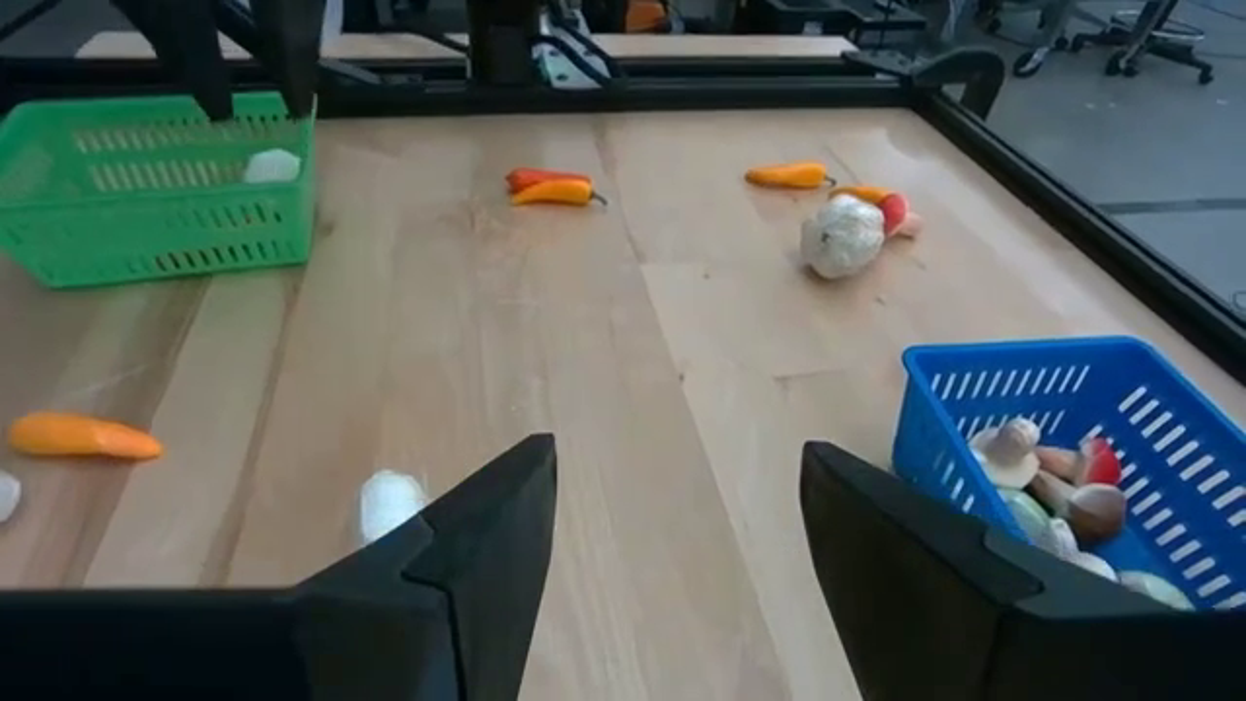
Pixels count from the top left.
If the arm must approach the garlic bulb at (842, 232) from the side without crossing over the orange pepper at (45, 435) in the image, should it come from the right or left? Right.
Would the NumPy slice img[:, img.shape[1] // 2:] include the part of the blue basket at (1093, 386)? Yes.
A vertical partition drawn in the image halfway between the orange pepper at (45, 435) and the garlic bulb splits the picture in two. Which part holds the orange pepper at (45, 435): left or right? Left.
